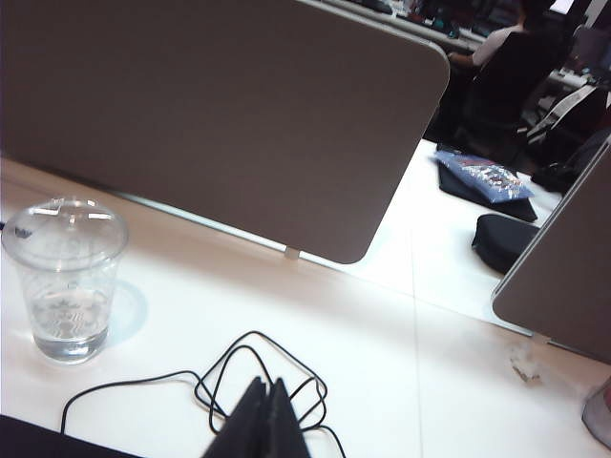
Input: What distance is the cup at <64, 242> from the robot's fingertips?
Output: 33.3 centimetres
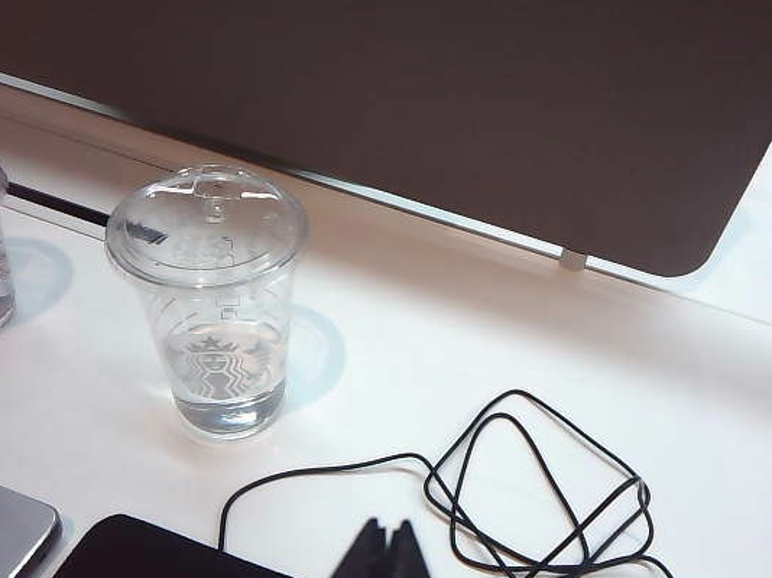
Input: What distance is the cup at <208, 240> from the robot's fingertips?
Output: 26.5 centimetres
